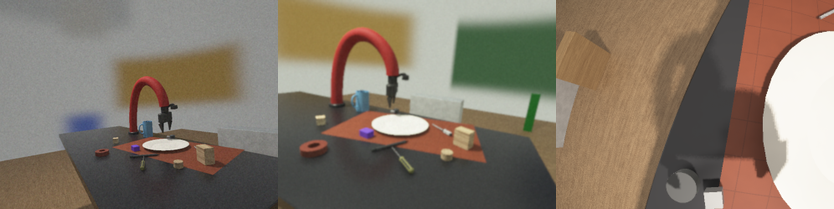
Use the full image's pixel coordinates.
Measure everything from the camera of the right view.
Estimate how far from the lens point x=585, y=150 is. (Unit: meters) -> 1.299 m
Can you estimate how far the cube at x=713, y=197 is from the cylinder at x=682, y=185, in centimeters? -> 3.4 cm
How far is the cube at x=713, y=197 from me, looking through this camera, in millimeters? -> 162 mm
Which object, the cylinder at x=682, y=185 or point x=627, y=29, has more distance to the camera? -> Point x=627, y=29
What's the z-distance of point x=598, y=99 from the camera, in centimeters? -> 133.7 cm
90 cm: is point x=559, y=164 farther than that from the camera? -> Yes
